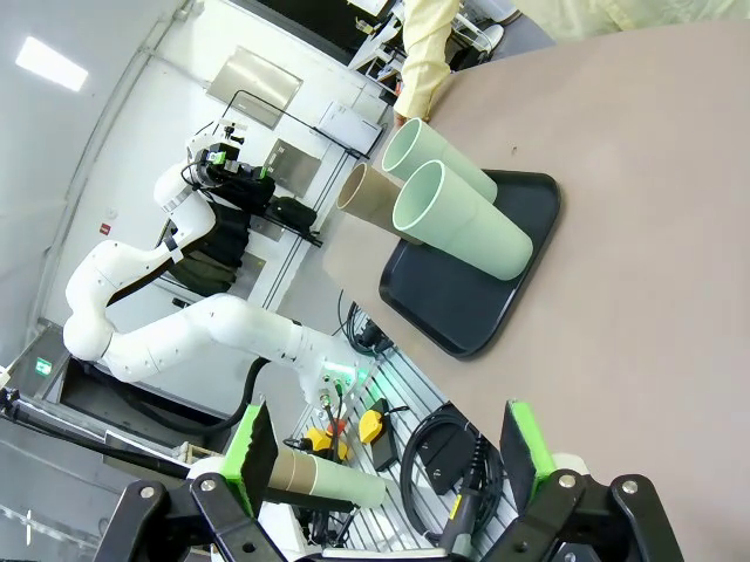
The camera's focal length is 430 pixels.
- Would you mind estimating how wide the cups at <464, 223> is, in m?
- 0.076 meters
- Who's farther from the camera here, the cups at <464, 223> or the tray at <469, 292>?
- the tray
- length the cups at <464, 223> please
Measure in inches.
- 6.8 inches
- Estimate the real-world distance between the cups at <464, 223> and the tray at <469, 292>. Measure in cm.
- 15.7 centimeters
